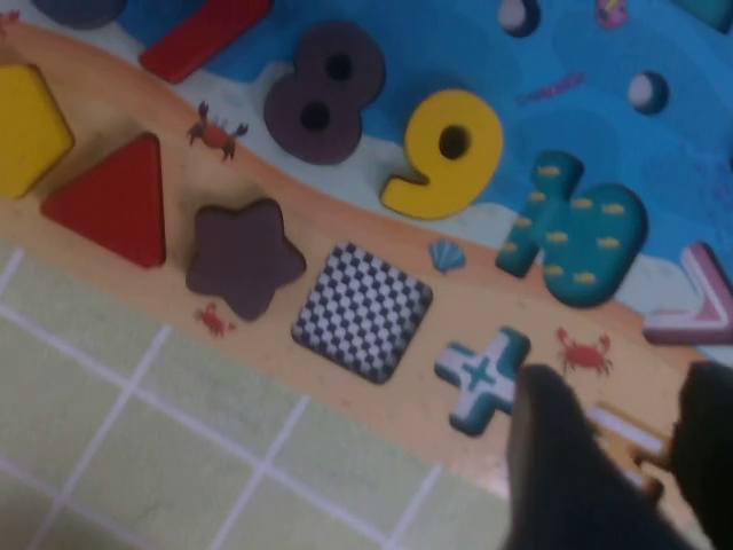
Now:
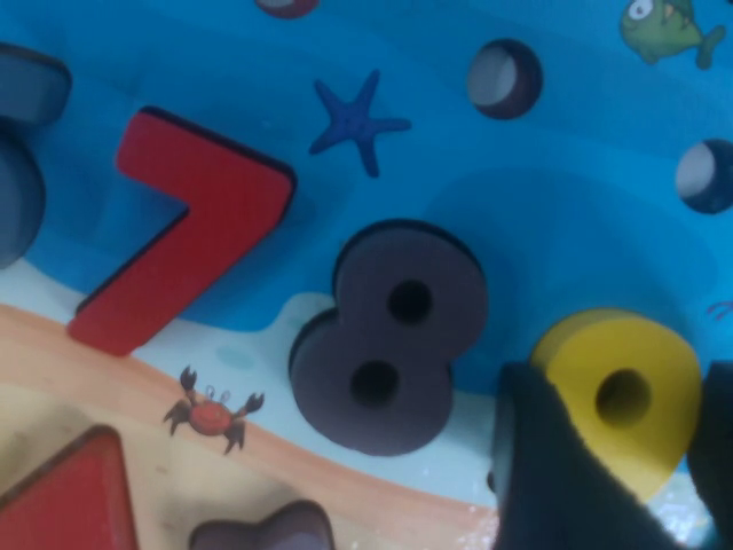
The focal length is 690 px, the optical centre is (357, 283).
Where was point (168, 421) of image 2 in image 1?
[189, 135]
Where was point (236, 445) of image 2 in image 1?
[229, 156]
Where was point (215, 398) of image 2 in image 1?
[219, 123]
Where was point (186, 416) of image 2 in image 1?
[199, 133]
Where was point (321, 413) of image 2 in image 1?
[282, 133]
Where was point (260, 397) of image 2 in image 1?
[246, 126]
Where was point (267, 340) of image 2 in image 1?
[253, 90]
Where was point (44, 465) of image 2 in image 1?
[111, 154]
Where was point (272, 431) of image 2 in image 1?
[251, 150]
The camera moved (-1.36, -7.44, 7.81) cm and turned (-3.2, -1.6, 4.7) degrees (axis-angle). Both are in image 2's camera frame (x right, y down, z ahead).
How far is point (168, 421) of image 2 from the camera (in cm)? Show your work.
Match in image 1: (189, 135)
Lens distortion: small
Corrected for the turn = (189, 135) rotated by (3.2, 1.6, -4.7) degrees = (194, 109)
Disparity in y = 109 - 421 = -312 px
Pixels from centre = 109 - 283 = -174 px
Depth = (focal length * move down - pixels from centre * move ahead) / disparity = (690 * (-7.44) - (-174) * 7.81) / (-312) = (-5133.6 - (-1358.94)) / (-312) = -3774.66 / (-312) = 12.1 cm
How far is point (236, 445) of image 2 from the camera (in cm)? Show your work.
Match in image 1: (229, 156)
Lens distortion: small
Corrected for the turn = (229, 156) rotated by (3.2, 1.6, -4.7) degrees = (236, 127)
Disparity in y = 127 - 445 = -318 px
Pixels from centre = 127 - 283 = -156 px
Depth = (focal length * move down - pixels from centre * move ahead) / disparity = (690 * (-7.44) - (-156) * 7.81) / (-318) = (-5133.6 - (-1218.36)) / (-318) = -3915.24 / (-318) = 12.3 cm
